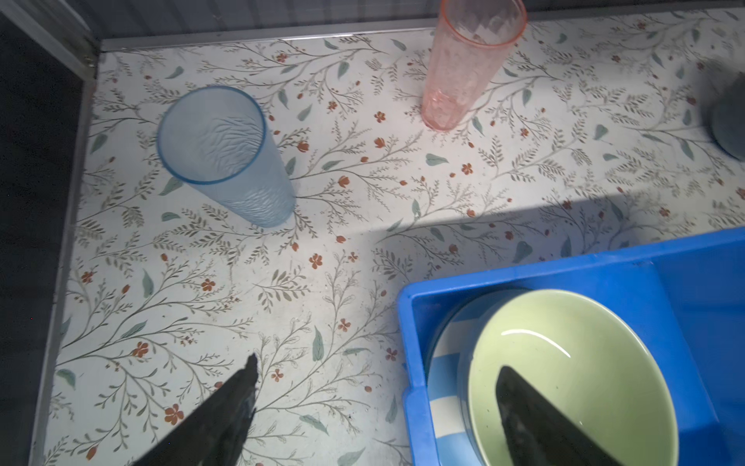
Operator: If this image is rotated 90 degrees clockwise, would the translucent blue tumbler at (218, 151) end up above or below the gripper?
Robot: above
Operator: Want the translucent blue tumbler at (218, 151) farther from the image centre? Push it from which side, right or left?
Robot: right
